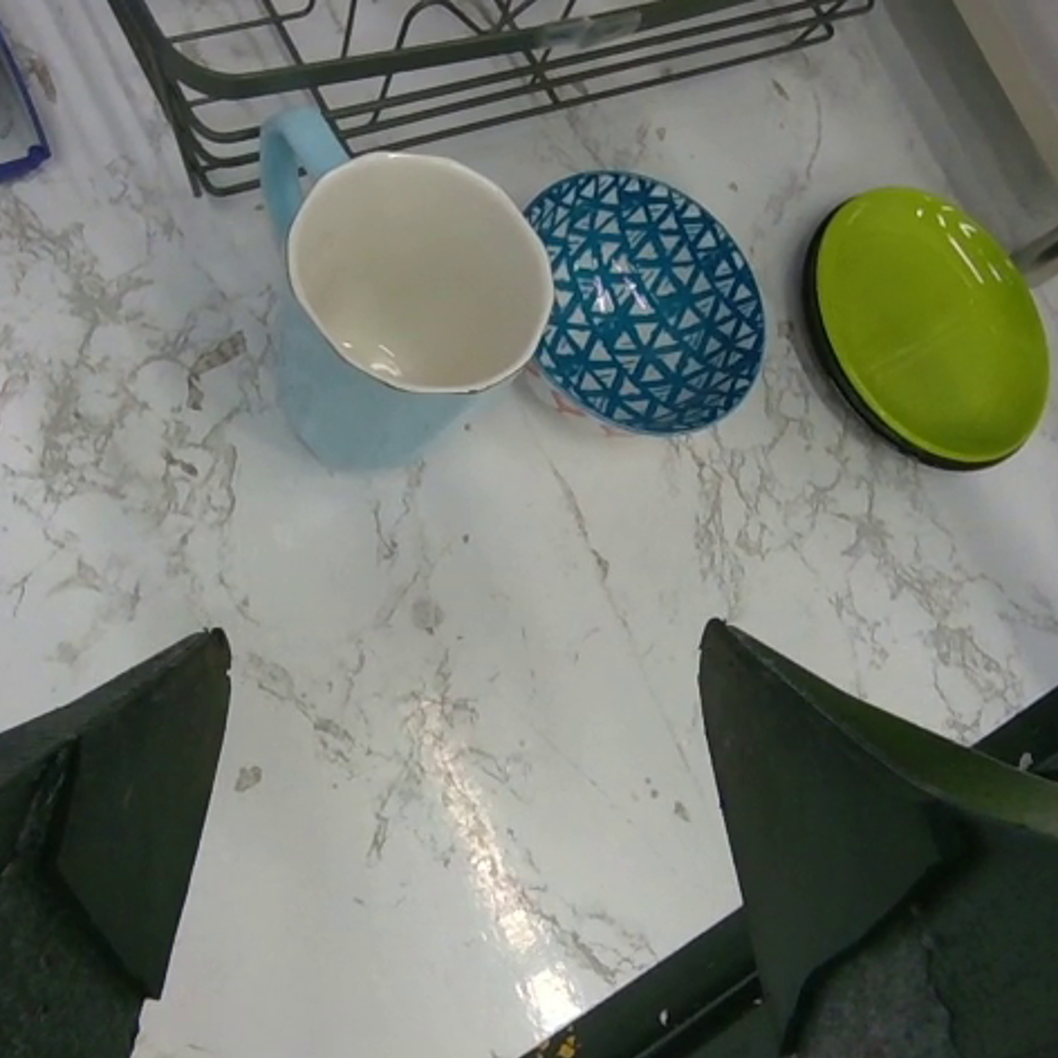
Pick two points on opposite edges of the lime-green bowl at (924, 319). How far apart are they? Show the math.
Real size ≈ 15.1 cm
Edges: (847, 205), (1012, 453)
Size in the image = √((1012 - 847)² + (453 - 205)²) = 298 px
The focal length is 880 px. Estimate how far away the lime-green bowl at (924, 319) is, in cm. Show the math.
Distance = focal length × real size / size in the image = 880 × 15.1 / 298 = 44.6 cm
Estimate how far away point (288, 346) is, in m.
0.290
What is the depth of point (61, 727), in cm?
10.1
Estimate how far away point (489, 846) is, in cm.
34.6
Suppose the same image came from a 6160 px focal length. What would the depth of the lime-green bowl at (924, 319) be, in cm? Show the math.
Distance = focal length × real size / size in the image = 6160 × 15.1 / 298 = 312.1 cm
